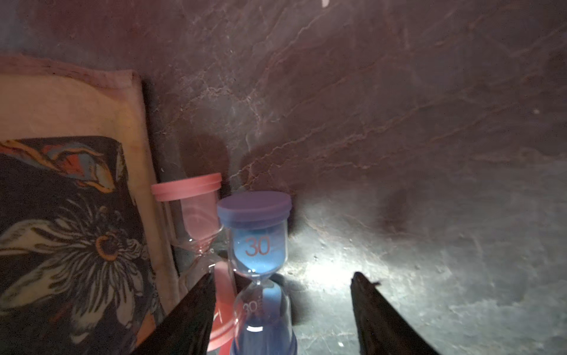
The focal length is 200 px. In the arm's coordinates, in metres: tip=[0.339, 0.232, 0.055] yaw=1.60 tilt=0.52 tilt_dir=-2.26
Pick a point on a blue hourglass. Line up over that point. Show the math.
Blue hourglass: at (259, 245)
Spot straight below the gripper: (307, 247)
Gap right in the picture ~ -0.016 m
Gap up in the picture ~ 0.013 m
Picture right, in the arm's axes = (cos(yaw), sin(yaw)) = (cos(1.60), sin(1.60)) = (-0.029, 1.000)
Picture up, in the arm's axes = (-sin(yaw), cos(yaw)) = (-1.000, -0.029)
Move = gap right * picture right + gap up * picture up = -0.016 * (-0.029, 1.000) + 0.013 * (-1.000, -0.029) = (-0.013, -0.016) m
Target = tip + move = (0.339, 0.232) + (-0.013, -0.016) = (0.326, 0.216) m
Distance to move = sqrt((-0.013)**2 + (-0.016)**2) = 0.021 m
Lined up already (within 0.02 m)? 0.021 >= 0.02, so no
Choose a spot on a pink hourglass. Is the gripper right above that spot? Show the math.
Pink hourglass: at (199, 211)
Spot straight below the gripper: (307, 247)
Gap right in the picture ~ -0.064 m
Gap up in the picture ~ 0.023 m
Picture right, in the arm's axes = (cos(yaw), sin(yaw)) = (cos(1.60), sin(1.60)) = (-0.029, 1.000)
Picture up, in the arm's axes = (-sin(yaw), cos(yaw)) = (-1.000, -0.029)
Move = gap right * picture right + gap up * picture up = -0.064 * (-0.029, 1.000) + 0.023 * (-1.000, -0.029) = (-0.021, -0.065) m
Target = tip + move = (0.339, 0.232) + (-0.021, -0.065) = (0.318, 0.167) m
Distance to move = sqrt((-0.021)**2 + (-0.065)**2) = 0.068 m
Lined up (within 0.02 m)? 0.068 >= 0.02, so no
